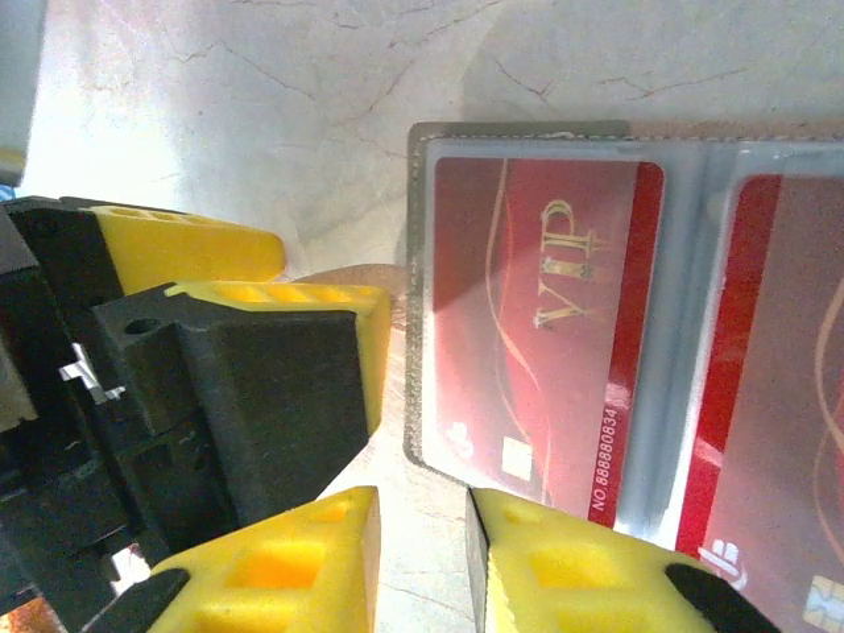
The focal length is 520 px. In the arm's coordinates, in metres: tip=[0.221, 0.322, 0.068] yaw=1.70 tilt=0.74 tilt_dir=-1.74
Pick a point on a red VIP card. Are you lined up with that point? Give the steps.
Red VIP card: at (543, 243)
Where the gripper would land, going straight down: (550, 421)
Offset right in the picture ≈ -0.003 m
Offset up in the picture ≈ 0.044 m
Picture right, in the arm's axes = (cos(yaw), sin(yaw)) = (cos(1.70), sin(1.70)) = (-0.129, 0.992)
Picture up, in the arm's axes = (-sin(yaw), cos(yaw)) = (-0.992, -0.129)
Move = offset right * picture right + offset up * picture up = -0.003 * (-0.129, 0.992) + 0.044 * (-0.992, -0.129) = (-0.043, -0.009) m
Goal = tip + move = (0.221, 0.322) + (-0.043, -0.009) = (0.178, 0.313) m
Distance to move = sqrt((-0.043)^2 + (-0.009)^2) = 0.044 m
Lined up (within 0.02 m)? 0.044 >= 0.02, so no
